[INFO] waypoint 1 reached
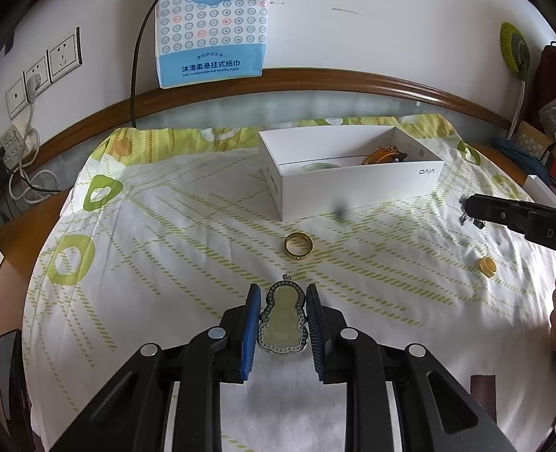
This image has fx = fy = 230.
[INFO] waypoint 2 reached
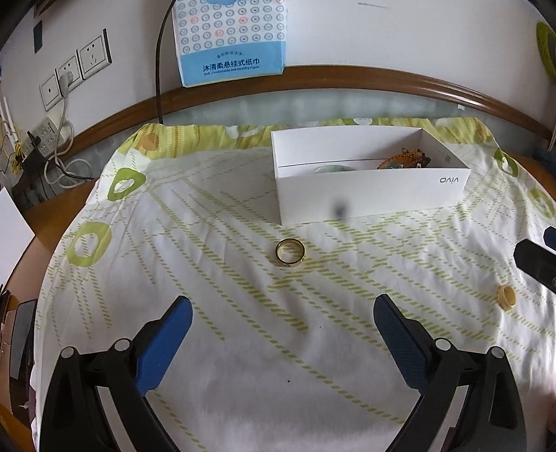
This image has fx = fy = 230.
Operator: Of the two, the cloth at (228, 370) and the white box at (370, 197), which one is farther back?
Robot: the white box
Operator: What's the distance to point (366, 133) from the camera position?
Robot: 22.3 cm
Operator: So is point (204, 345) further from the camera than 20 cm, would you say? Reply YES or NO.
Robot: NO
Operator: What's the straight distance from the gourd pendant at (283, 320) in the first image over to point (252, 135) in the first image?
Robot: 28.7 cm
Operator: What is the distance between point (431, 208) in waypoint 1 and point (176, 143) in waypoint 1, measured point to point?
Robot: 35.2 cm
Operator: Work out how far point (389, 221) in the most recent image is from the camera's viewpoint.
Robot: 17.5 cm
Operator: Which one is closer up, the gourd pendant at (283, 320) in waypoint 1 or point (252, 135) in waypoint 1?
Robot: the gourd pendant at (283, 320) in waypoint 1
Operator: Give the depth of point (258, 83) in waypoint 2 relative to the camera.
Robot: 29.3 cm
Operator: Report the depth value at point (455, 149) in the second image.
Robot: 26.8 cm
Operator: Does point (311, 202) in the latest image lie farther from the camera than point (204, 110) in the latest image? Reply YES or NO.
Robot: NO
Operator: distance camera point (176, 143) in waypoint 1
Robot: 30.6 cm
